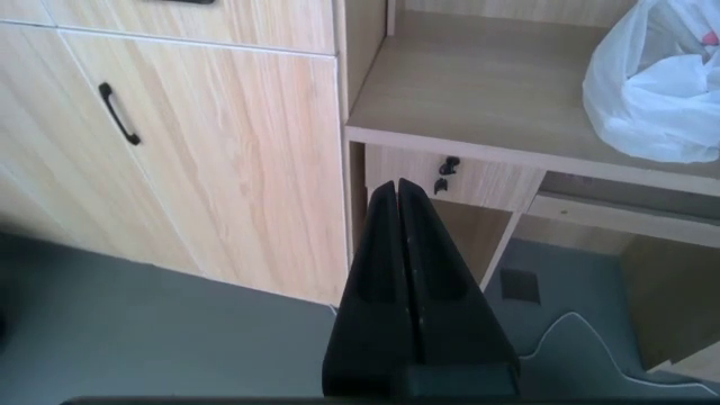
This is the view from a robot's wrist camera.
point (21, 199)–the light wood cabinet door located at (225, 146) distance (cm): 71.0
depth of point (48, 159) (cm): 76.6
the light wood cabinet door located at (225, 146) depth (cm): 62.0
